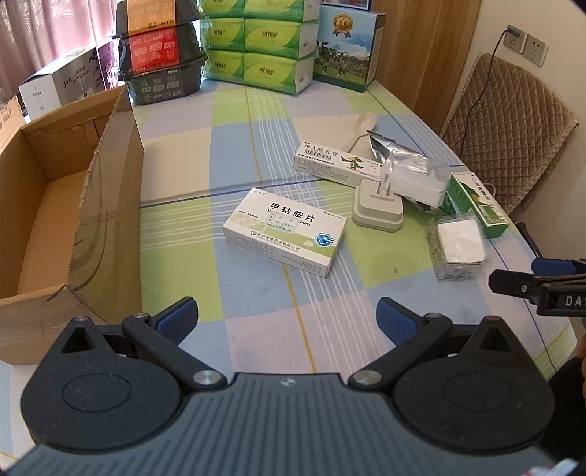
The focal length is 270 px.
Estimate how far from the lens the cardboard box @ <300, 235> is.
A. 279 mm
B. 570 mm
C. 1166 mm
A. 279 mm
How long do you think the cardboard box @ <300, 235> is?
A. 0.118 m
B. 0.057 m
A. 0.118 m
